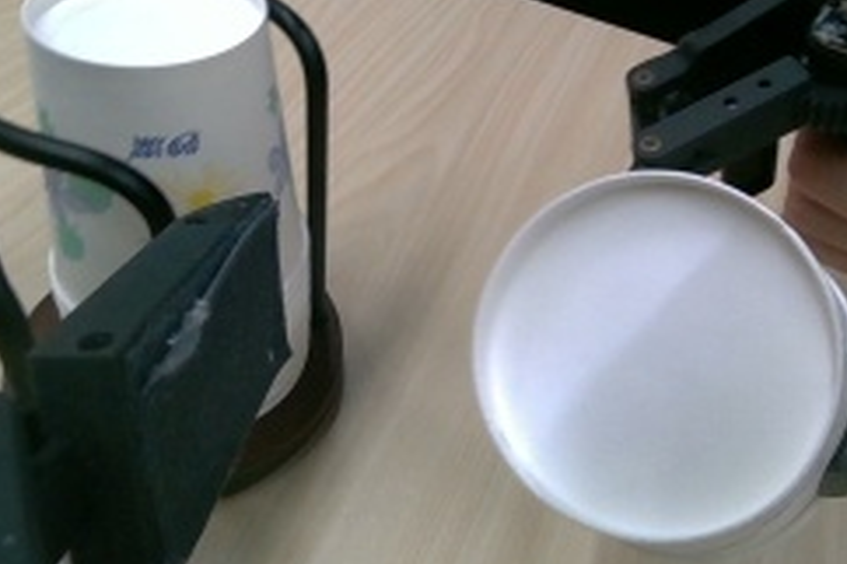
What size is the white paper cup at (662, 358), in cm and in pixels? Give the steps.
Real span: about 5.5 cm
Edges: (487, 283), (837, 434)
Apparent span = sqrt((837 - 487)^2 + (434 - 283)^2) = 381 px
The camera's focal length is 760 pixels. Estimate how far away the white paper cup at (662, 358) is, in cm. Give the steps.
Depth = focal length * real span / apparent span = 760 * 5.5 / 381 = 11.0 cm
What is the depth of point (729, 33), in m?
0.201
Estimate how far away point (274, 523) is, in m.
0.231
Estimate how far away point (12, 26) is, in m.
0.402
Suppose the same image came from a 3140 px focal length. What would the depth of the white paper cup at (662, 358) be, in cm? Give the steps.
Depth = focal length * real span / apparent span = 3140 * 5.5 / 381 = 45.3 cm
